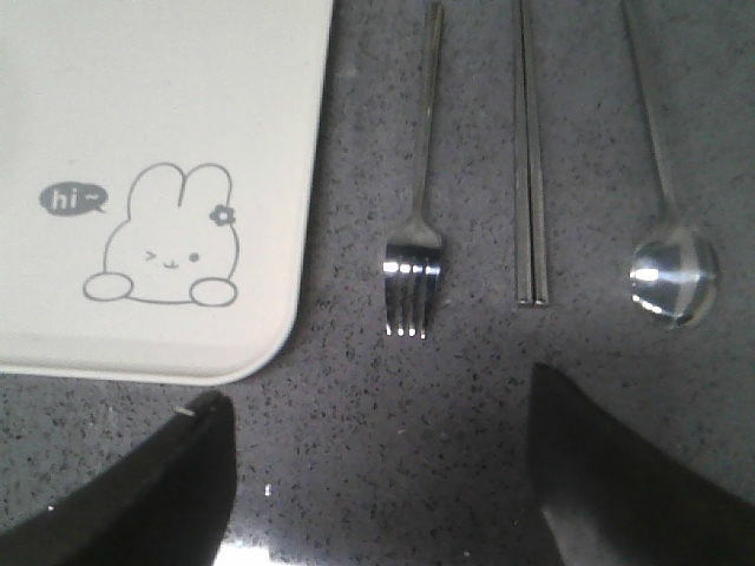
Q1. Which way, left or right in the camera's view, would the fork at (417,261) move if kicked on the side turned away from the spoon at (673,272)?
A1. right

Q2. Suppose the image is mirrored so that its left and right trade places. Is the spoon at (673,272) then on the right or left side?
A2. left

